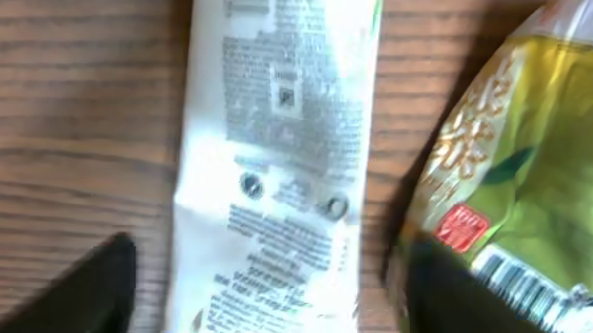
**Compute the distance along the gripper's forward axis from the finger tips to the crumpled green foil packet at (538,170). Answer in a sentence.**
Along the gripper's pointing direction, the crumpled green foil packet at (538,170) lies ahead of the fingertips by 0.031 metres.

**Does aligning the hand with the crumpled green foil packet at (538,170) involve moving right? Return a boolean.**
true

